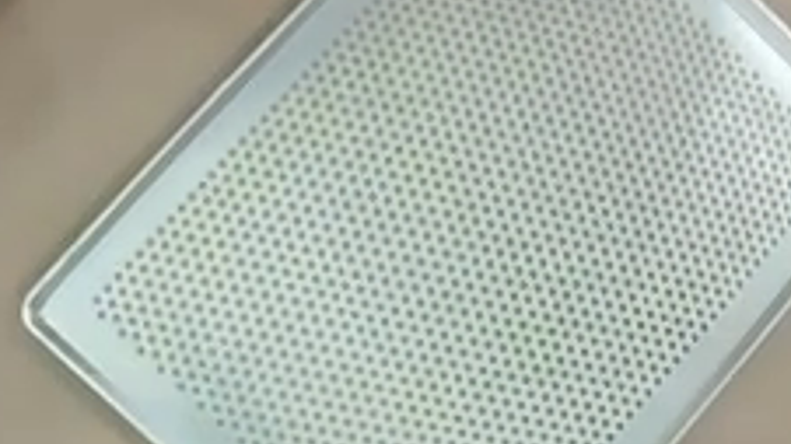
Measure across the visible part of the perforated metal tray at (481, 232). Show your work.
Physical size ≈ 31.0 cm
Edges: (262, 42), (688, 432)
Apparent size = √((688 − 262)² + (432 − 42)²) = 578 px
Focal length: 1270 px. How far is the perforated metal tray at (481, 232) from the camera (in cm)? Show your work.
Depth = focal length × physical size ÷ apparent size = 1270 × 31.0 ÷ 578 = 68.1 cm
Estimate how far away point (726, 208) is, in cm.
67.2
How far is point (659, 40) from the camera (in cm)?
67.1
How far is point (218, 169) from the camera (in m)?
0.655
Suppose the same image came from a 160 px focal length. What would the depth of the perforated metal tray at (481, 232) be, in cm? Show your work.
Depth = focal length × physical size ÷ apparent size = 160 × 31.0 ÷ 578 = 8.6 cm
